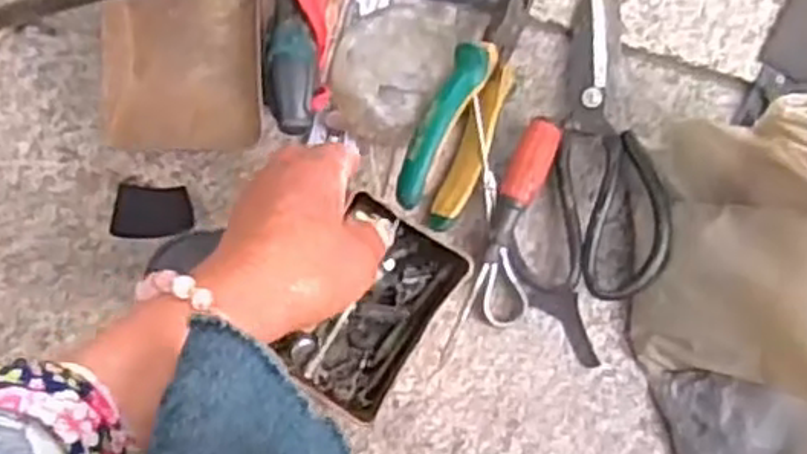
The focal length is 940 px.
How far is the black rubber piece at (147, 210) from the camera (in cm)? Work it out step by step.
Edge pixels: (111, 211), (195, 211)
Real size ≈ 4.9 cm
Size in the image = 195 - 111 = 84 px
Depth = focal length × real size / size in the image = 940 × 4.9 / 84 = 54.8 cm
